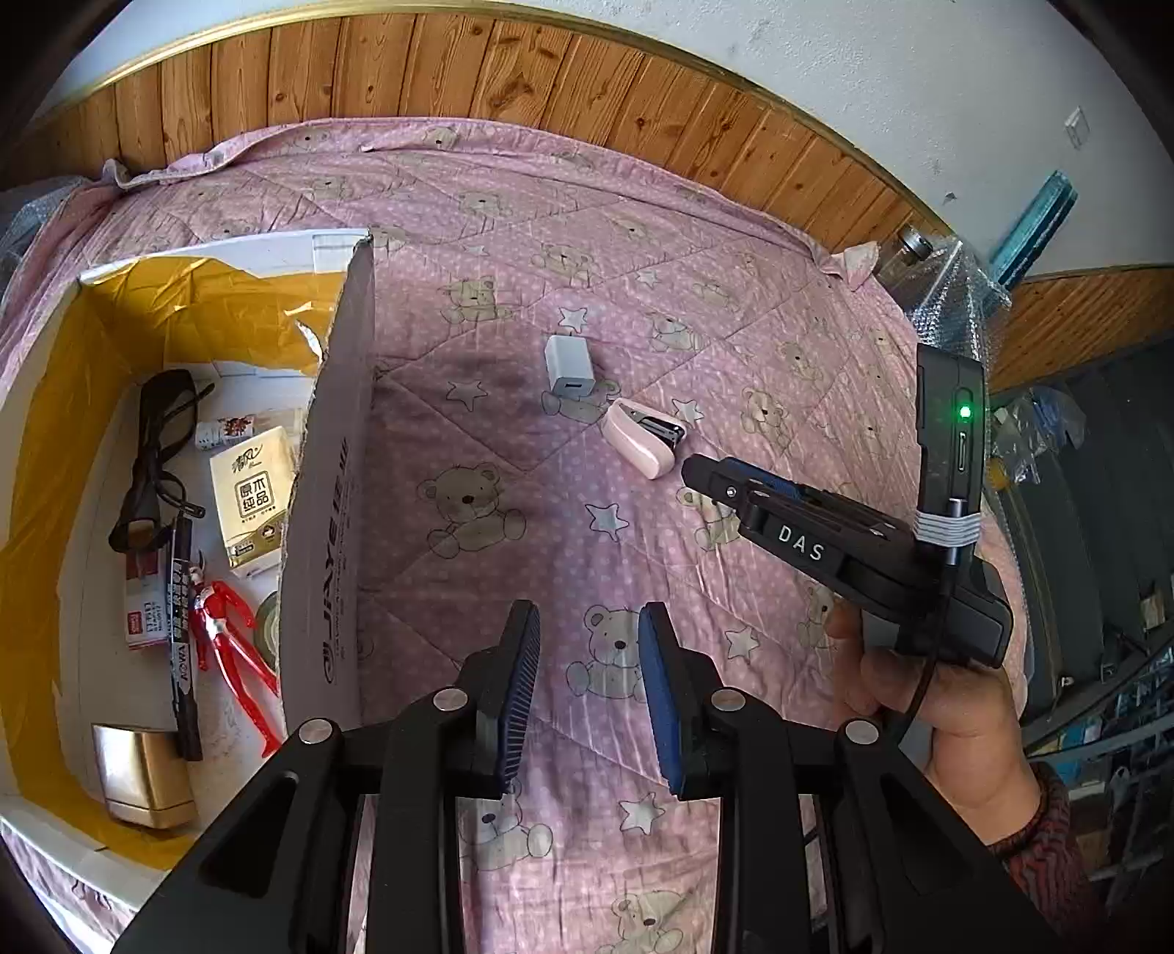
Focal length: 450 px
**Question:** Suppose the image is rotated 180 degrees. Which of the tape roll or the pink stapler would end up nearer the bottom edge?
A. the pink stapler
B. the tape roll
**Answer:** A.

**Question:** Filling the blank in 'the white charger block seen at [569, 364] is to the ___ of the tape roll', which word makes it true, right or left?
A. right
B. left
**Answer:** A.

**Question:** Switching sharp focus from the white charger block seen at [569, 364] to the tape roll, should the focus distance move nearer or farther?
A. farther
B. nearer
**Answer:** B.

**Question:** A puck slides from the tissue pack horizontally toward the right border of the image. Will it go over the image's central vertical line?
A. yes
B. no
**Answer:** A.

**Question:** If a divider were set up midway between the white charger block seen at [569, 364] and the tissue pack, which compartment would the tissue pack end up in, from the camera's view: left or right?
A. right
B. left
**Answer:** B.

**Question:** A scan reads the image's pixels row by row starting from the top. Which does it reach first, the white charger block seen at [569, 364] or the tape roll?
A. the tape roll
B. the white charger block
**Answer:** B.

